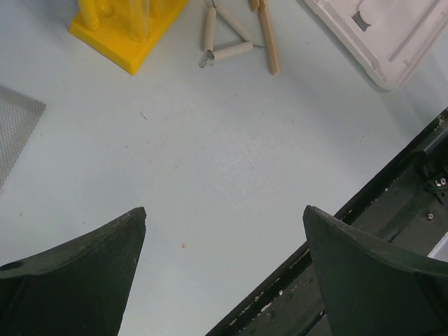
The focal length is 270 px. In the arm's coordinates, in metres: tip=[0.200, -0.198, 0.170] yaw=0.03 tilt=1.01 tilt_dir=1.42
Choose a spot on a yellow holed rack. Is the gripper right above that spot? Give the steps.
Yellow holed rack: pixel (100, 24)
Where the gripper would land: (183, 200)
Gap right in the image ≈ -0.092 m
Gap up in the image ≈ 0.183 m
Image right, in the arm's axes = (cos(yaw), sin(yaw)) = (cos(0.03), sin(0.03)) = (1.000, 0.030)
Image up, in the arm's axes = (-sin(yaw), cos(yaw)) = (-0.030, 1.000)
Move = gap right * image right + gap up * image up = -0.092 * (1.000, 0.030) + 0.183 * (-0.030, 1.000) = (-0.097, 0.180) m
Goal = tip + move = (0.200, -0.198) + (-0.097, 0.180) = (0.103, -0.018) m
Distance to move = sqrt((-0.097)^2 + 0.180^2) = 0.204 m
Lined up (within 0.02 m)? 0.204 >= 0.02, so no
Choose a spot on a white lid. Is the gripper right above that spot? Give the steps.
White lid: pixel (389, 34)
Where the gripper would land: (183, 200)
Gap right in the image ≈ 0.310 m
Gap up in the image ≈ 0.250 m
Image right, in the arm's axes = (cos(yaw), sin(yaw)) = (cos(0.03), sin(0.03)) = (1.000, 0.030)
Image up, in the arm's axes = (-sin(yaw), cos(yaw)) = (-0.030, 1.000)
Move = gap right * image right + gap up * image up = 0.310 * (1.000, 0.030) + 0.250 * (-0.030, 1.000) = (0.302, 0.259) m
Goal = tip + move = (0.200, -0.198) + (0.302, 0.259) = (0.502, 0.061) m
Distance to move = sqrt(0.302^2 + 0.259^2) = 0.398 m
Lined up (within 0.02 m)? 0.398 >= 0.02, so no
